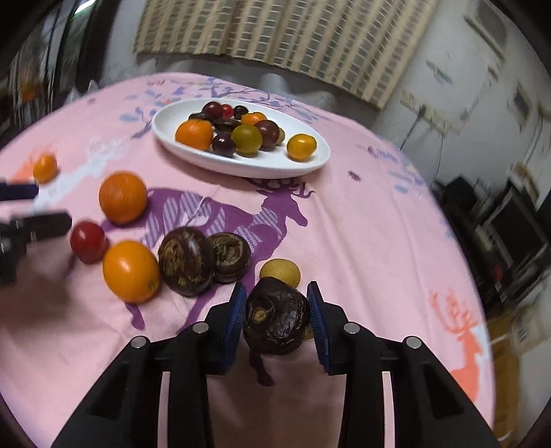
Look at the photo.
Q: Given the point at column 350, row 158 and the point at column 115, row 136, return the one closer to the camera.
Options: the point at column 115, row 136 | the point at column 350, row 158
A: the point at column 115, row 136
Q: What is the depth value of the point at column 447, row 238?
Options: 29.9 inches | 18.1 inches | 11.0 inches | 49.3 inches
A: 11.0 inches
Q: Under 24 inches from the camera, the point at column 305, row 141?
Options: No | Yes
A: Yes
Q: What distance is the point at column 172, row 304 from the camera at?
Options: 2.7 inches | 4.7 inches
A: 4.7 inches
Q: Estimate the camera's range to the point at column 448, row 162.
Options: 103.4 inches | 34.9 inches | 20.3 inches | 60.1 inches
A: 34.9 inches
